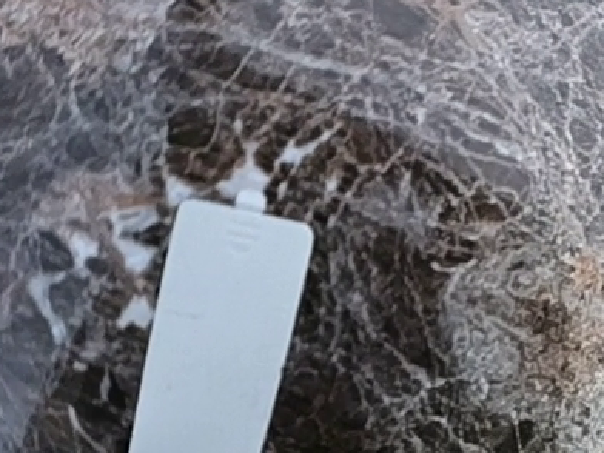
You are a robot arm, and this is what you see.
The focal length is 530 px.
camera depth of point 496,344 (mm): 101
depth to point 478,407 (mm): 101
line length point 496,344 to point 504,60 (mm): 57
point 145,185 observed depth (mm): 91
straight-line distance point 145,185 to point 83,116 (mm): 17
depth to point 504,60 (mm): 100
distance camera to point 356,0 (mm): 95
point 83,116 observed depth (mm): 89
